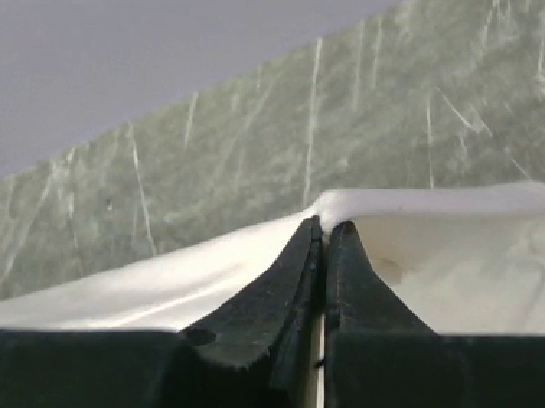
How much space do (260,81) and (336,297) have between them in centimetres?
49.1

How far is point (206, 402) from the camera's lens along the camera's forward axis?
0.143 ft

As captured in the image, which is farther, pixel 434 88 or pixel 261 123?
pixel 261 123

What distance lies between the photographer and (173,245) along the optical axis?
575 millimetres

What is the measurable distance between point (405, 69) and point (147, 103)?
28.9 cm

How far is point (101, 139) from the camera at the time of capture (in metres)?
0.669

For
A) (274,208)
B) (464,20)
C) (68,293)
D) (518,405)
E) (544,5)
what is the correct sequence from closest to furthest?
(518,405)
(544,5)
(464,20)
(274,208)
(68,293)

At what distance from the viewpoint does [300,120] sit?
1.733ft

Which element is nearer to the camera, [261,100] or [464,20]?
[464,20]

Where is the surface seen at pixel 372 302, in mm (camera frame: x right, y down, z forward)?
(16, 16, 90)

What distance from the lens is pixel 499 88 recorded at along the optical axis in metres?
0.432

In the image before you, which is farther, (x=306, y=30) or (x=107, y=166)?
(x=107, y=166)

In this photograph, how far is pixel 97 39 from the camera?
20.59 inches

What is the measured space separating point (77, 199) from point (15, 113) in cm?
11.2

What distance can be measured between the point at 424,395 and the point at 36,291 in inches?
27.11

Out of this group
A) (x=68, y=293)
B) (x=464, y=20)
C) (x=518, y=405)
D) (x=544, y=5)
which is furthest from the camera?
(x=68, y=293)

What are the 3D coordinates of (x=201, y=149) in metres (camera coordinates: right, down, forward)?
(-0.070, -0.056, 0.585)

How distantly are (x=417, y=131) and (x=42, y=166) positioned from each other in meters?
0.464

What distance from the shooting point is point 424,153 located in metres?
0.455

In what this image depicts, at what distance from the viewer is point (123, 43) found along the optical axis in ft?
1.740

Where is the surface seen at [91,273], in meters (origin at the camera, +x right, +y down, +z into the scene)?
(-0.186, 0.071, 0.627)

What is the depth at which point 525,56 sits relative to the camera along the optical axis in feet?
1.396

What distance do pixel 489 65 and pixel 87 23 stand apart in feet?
1.127
